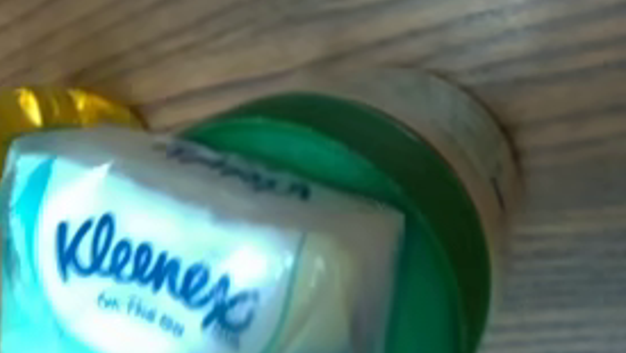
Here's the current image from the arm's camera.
- the camera and point 338,144 more than 14 cm apart? Answer yes or no.
- No
- Please compute the straight-line distance between point 80,133 and point 401,146. No need to be exact.
- Looks like 5 cm.
- From the camera, how far is point 401,146? No need to be exact.
- 12 cm.
